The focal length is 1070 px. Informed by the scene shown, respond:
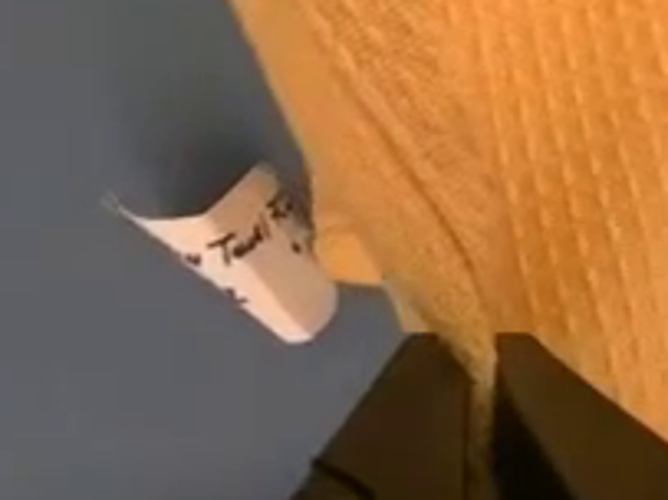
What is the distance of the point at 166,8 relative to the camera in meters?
0.191

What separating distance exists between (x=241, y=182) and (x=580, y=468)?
12.9 cm

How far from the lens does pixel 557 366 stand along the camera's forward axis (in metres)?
0.096

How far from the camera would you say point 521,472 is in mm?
86

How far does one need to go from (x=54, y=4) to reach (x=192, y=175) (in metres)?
0.041

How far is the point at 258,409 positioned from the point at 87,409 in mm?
40

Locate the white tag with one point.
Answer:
(235, 258)

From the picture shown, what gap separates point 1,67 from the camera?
0.205 metres

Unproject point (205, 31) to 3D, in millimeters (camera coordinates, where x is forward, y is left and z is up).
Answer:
(191, 23, 40)

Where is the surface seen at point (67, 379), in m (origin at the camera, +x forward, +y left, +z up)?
(0.237, 0.058, -0.028)

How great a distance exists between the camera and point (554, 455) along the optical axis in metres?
0.078

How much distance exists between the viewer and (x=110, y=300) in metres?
0.224

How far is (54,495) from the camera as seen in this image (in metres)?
0.252

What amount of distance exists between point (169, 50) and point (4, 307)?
74 millimetres

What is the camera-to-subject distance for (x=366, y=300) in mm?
209
